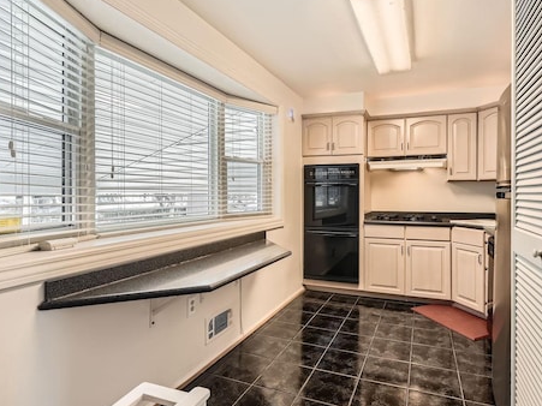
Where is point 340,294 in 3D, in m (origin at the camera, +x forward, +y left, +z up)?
(3.65, -0.86, -1.09)

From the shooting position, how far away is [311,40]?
2.32 m

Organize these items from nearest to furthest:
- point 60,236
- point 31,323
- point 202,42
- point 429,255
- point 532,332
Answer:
point 532,332 < point 31,323 < point 60,236 < point 202,42 < point 429,255

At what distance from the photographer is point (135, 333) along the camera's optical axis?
179cm

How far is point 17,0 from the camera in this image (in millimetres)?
1381

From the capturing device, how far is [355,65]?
2709 millimetres

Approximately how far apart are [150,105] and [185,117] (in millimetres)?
307

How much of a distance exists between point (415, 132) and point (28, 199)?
11.3 ft

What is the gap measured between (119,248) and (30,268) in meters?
0.37

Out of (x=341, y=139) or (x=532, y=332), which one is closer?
(x=532, y=332)

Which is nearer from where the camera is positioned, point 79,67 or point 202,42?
point 79,67

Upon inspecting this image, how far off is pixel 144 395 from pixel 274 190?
2204mm

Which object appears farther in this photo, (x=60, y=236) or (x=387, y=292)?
(x=387, y=292)

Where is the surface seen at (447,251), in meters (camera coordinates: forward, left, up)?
(3.06, -1.88, -0.51)

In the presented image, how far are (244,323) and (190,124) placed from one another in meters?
1.69

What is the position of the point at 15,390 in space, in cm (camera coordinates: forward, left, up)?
(131, 92, -69)

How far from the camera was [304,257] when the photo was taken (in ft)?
12.4

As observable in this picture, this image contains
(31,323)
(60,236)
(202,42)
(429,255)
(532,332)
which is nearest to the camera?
(532,332)

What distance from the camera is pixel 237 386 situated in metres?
2.04

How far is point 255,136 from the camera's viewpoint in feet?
10.1

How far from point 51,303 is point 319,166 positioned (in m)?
2.80

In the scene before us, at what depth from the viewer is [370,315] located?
9.86 feet

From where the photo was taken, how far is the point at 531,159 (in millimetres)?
927
